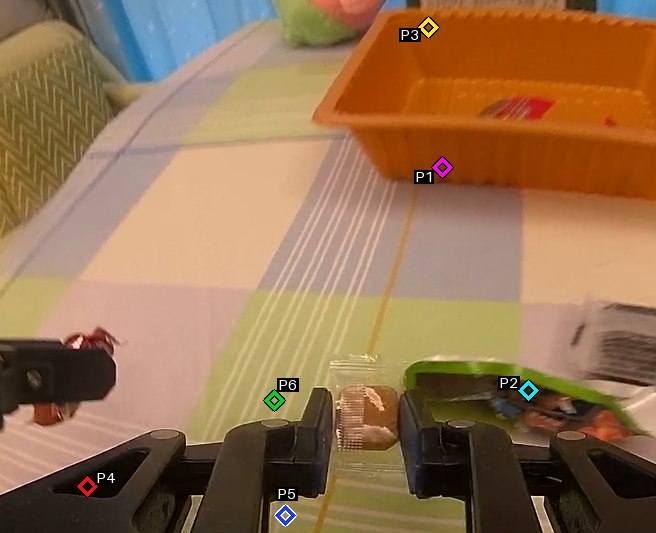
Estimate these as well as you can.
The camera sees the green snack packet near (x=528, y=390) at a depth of 18 cm.
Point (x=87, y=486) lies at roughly 7 cm from the camera.
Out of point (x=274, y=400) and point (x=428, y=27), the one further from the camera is point (x=428, y=27).
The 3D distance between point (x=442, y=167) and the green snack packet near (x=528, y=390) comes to 18 cm.
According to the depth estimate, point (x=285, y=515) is 19 cm from the camera.
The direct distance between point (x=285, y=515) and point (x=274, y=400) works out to 6 cm.
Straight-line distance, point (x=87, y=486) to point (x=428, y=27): 45 cm.
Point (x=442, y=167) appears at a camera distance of 32 cm.
